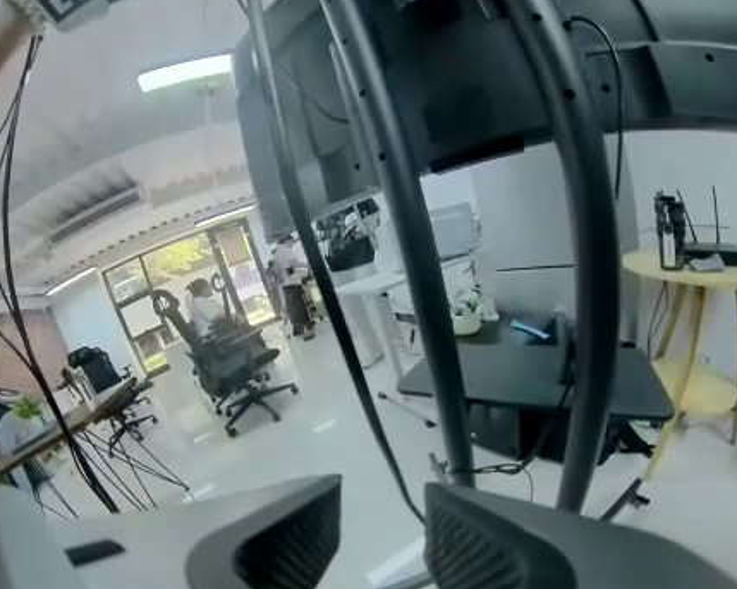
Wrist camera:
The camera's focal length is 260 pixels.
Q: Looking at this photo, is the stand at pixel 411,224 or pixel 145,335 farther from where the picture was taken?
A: pixel 145,335
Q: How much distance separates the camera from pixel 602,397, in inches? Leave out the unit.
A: 9.0
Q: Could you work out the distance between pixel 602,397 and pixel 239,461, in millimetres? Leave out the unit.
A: 1918
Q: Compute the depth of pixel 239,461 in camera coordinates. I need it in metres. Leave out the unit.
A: 1.412
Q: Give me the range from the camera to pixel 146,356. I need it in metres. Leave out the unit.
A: 4.448
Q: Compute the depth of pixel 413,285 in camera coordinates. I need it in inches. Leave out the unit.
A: 13.7
